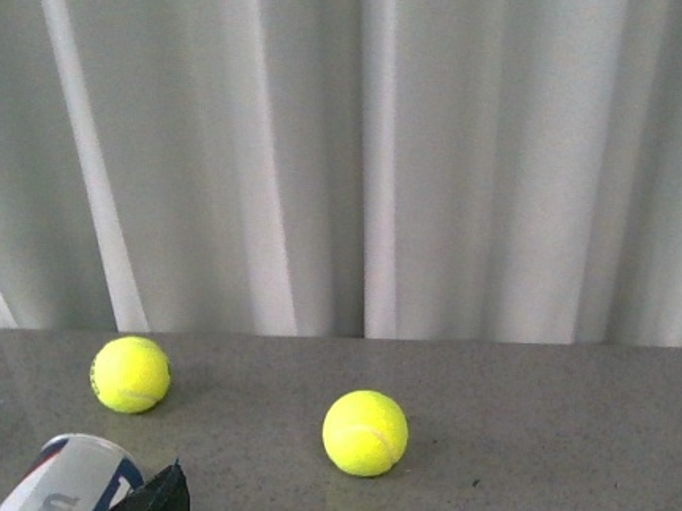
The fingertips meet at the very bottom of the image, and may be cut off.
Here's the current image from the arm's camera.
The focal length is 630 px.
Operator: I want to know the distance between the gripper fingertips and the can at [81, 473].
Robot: 379mm.
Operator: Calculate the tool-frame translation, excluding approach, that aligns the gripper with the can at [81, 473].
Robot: 211mm left and 208mm down.
